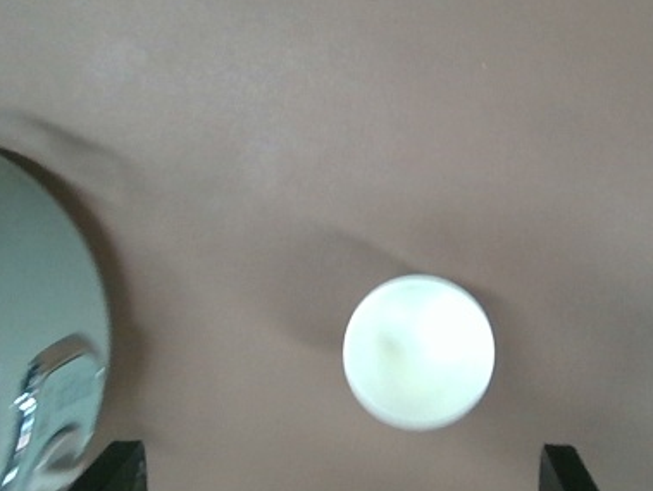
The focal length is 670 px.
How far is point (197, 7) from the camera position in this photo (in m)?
0.418

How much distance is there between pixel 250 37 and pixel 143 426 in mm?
260

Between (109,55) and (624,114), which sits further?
(109,55)

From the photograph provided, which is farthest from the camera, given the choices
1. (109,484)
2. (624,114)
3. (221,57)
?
(221,57)

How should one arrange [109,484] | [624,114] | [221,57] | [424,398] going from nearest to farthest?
[109,484], [424,398], [624,114], [221,57]

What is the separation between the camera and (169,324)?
0.441m

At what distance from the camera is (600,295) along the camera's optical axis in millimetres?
405

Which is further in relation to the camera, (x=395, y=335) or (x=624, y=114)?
(x=624, y=114)

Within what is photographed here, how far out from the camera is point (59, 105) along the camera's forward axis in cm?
43.5

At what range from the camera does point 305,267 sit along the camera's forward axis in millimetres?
426

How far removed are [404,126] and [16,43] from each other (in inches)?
9.85

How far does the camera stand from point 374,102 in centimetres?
41.0

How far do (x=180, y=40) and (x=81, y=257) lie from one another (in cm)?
14.5

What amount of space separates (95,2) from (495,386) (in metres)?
0.349

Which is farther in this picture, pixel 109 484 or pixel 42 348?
pixel 42 348

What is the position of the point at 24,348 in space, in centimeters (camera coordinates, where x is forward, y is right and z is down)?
(33.7, -14.5, 5.0)

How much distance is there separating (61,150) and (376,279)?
0.711 feet

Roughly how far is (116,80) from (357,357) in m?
0.235

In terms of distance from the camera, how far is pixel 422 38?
0.402 m

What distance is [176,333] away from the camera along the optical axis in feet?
1.447

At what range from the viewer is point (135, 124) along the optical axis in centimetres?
43.0

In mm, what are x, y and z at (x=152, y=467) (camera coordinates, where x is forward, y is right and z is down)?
(452, -113, 146)

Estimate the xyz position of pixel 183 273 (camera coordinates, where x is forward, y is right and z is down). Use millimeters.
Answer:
(436, -90, 17)
